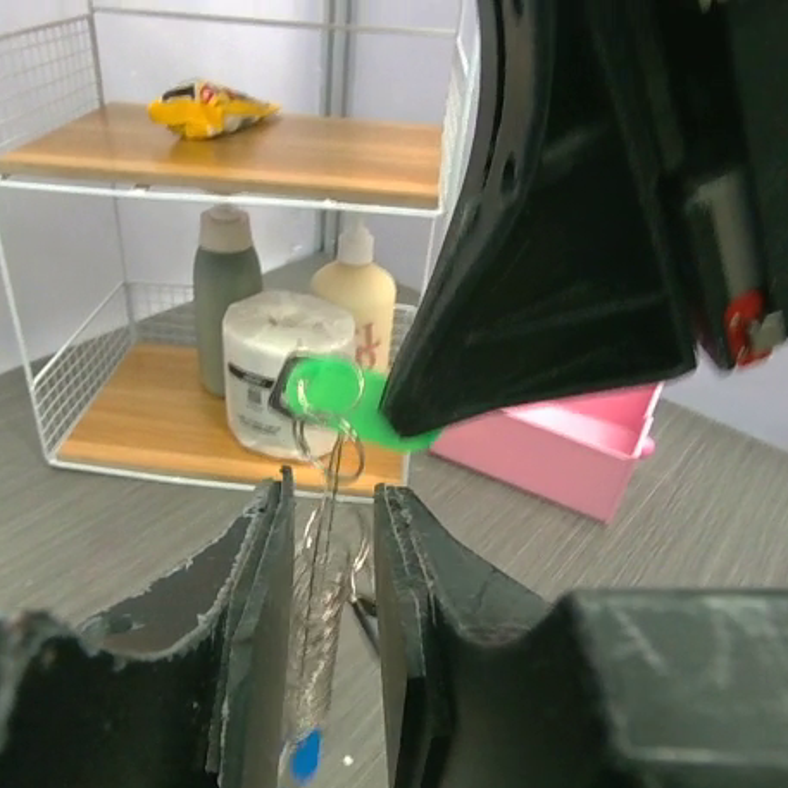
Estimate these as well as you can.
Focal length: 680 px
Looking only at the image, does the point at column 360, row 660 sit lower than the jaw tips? Yes.
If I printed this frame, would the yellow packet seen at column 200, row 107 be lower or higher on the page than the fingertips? In the frame, the yellow packet seen at column 200, row 107 appears higher than the fingertips.
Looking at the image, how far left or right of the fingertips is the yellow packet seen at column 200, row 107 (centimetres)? Best guess: 10.1 cm left.
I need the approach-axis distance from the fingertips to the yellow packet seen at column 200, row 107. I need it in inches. It's 15.4 in.
